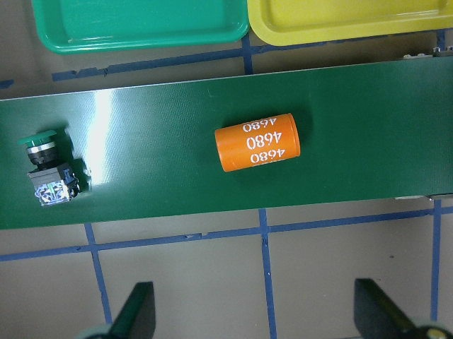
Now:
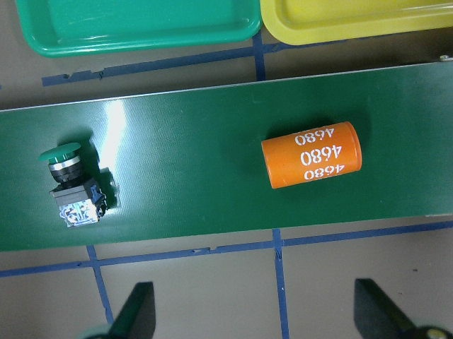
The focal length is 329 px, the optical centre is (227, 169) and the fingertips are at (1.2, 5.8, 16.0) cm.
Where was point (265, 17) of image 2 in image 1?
[252, 21]
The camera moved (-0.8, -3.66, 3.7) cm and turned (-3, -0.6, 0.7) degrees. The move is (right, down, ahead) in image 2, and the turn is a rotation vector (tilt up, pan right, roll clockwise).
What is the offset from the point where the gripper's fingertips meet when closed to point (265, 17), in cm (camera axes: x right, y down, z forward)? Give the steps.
Match in image 1: (252, 21)
Lens distortion: small
Without the rotation = (252, 21) rotated by (3, 0.6, -0.7) degrees = (254, -1)
Shift in y = -1 - 17 = -18 px
Pixels from centre = -1 - 169 = -170 px
Depth = (focal length × move down - pixels from centre × move ahead) / shift = (329 × (-3.66) - (-170) × 3.7) / (-18) = (-1204.14 - (-629)) / (-18) = -575.14 / (-18) = 32.0 cm
Right of the camera = (x - centre x) × depth / focal length = (265 - 227) × 32.0 / 329 = 3.7 cm
Down from the camera = (y - centre y) × depth / focal length = (17 - 169) × 32.0 / 329 = -14.8 cm
From the fingertips = (right, down, depth) - fingertips = (3.7, -14.8, 32.0) - (1.2, 5.8, 16.0) = (2.5, -20.6, 16.0) cm
Is that point where the fingertips would close? no
